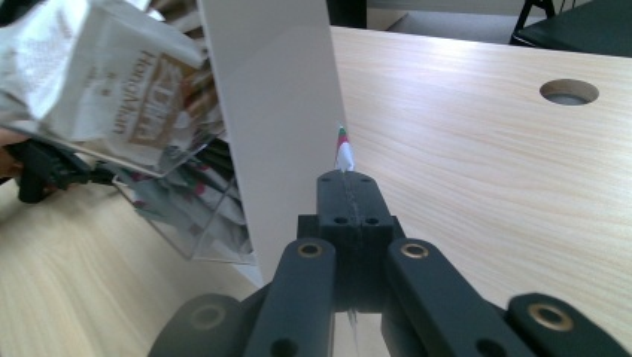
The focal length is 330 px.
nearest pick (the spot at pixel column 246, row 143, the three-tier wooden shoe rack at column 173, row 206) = three-tier wooden shoe rack not found
depth to the silvery sachet at column 112, row 82 = 13.4 cm
